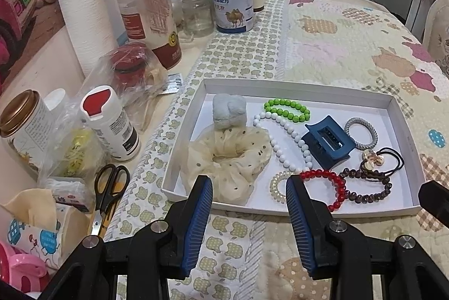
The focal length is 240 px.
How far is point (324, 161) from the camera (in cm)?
30.2
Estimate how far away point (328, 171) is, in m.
0.29
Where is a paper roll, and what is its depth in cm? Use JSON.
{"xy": [87, 24], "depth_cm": 30.9}
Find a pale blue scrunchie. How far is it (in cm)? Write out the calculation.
Pixel: (229, 113)
Edge pixels: (212, 112), (246, 110)
Size in pixels = √((246 − 212)² + (112 − 110)²) = 34 px
Actual size ≈ 4.3 cm
Distance from the camera = focal length × actual size / size in pixels = 240 × 4.3 / 34 = 30.4 cm
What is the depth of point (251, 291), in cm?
20.7
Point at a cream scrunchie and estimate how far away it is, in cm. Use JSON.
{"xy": [227, 159], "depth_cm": 28.9}
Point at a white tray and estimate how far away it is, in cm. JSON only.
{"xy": [402, 151], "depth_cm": 31.4}
